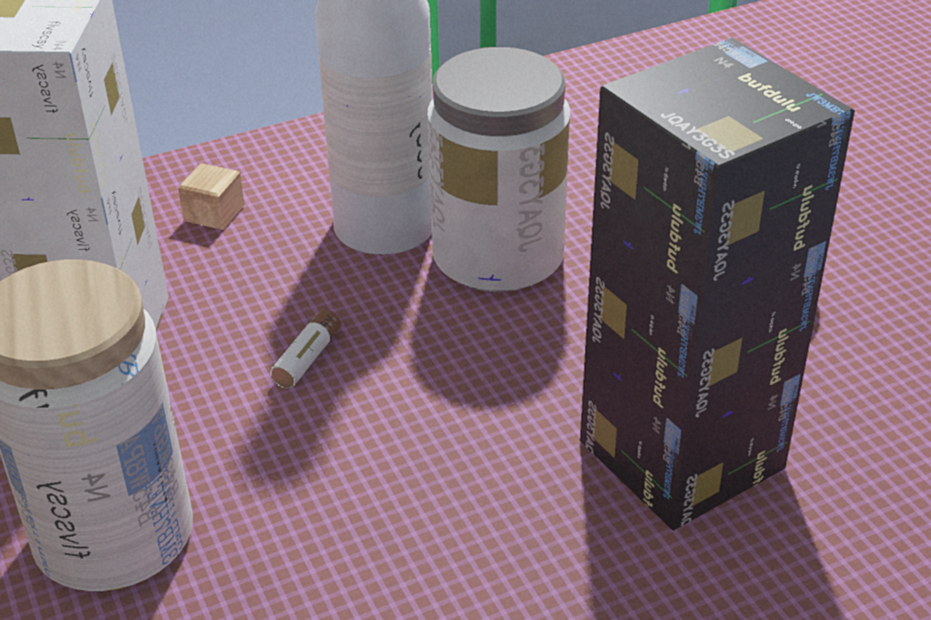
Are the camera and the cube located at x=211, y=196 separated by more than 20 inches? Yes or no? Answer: yes
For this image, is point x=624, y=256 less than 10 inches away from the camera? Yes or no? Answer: no
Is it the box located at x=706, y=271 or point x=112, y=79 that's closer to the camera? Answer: the box located at x=706, y=271
